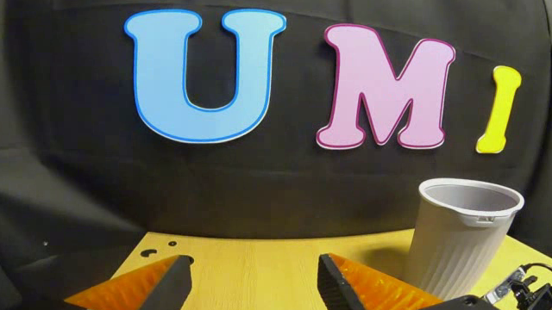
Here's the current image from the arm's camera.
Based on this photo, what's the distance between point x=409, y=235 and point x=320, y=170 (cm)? Estimated: 39.0 cm.
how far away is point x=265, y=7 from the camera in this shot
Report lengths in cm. Looks like 45.6 cm.
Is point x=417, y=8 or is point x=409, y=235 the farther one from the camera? Point x=409, y=235 sits farther back.
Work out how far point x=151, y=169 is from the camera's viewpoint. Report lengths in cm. About 56.0 cm from the camera.
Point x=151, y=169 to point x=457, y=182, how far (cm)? Straight line: 68.0 cm.
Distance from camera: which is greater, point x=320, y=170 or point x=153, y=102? Point x=320, y=170 lies farther out.
